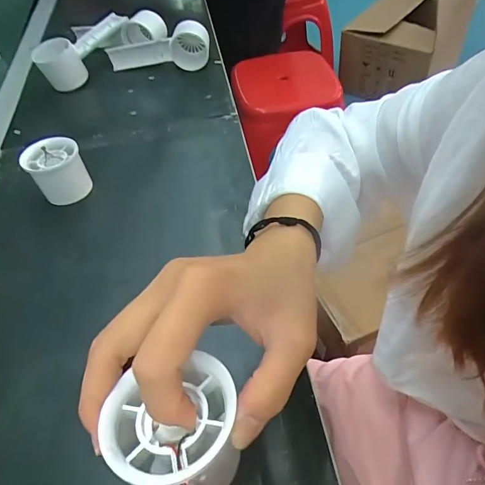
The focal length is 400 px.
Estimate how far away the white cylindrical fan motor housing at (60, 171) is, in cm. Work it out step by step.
Edge pixels: (43, 138), (70, 205)
True span ≈ 7.9 cm
Span in the image = √((70 − 43)² + (205 − 138)²) = 72 px
Depth = focal length × true span ÷ span in the image = 400 × 7.9 ÷ 72 = 43.9 cm
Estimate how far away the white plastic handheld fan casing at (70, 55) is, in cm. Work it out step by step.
Edge pixels: (32, 59), (128, 19)
True span ≈ 15.6 cm
Span in the image = √((128 − 32)² + (59 − 19)²) = 104 px
Depth = focal length × true span ÷ span in the image = 400 × 15.6 ÷ 104 = 60.0 cm
